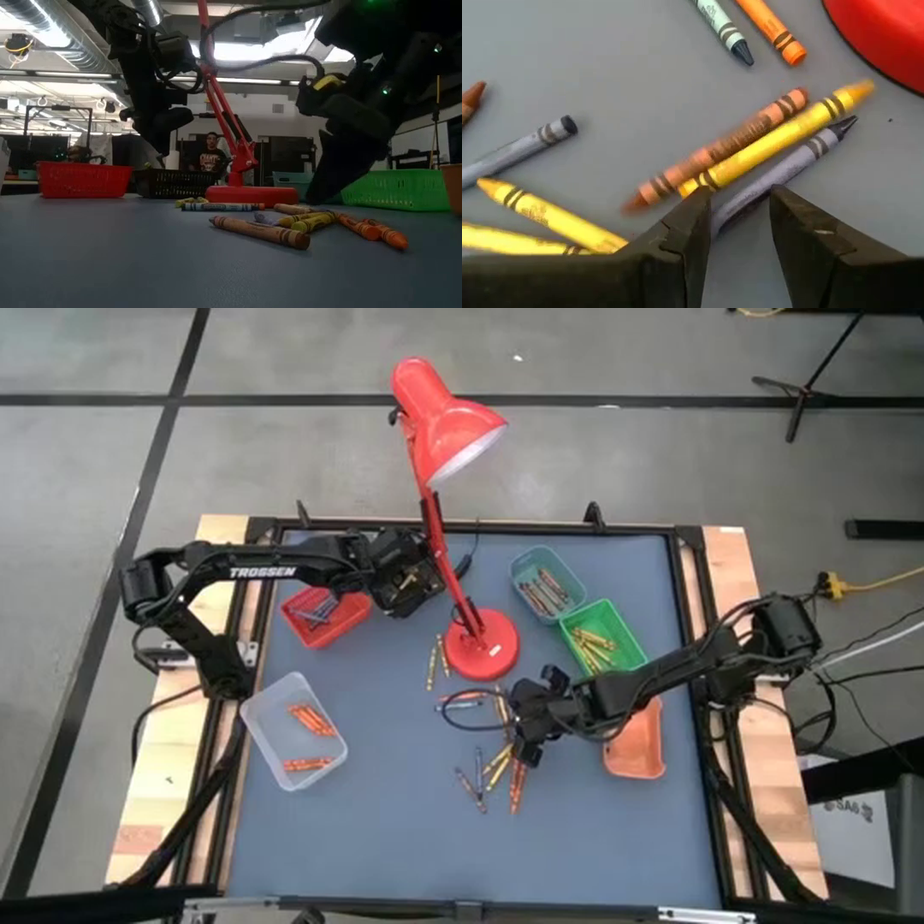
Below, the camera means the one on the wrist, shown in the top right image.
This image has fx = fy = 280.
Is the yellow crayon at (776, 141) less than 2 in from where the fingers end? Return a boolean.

true

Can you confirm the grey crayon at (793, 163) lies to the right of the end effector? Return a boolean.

true

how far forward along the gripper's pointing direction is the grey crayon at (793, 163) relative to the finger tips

10 mm

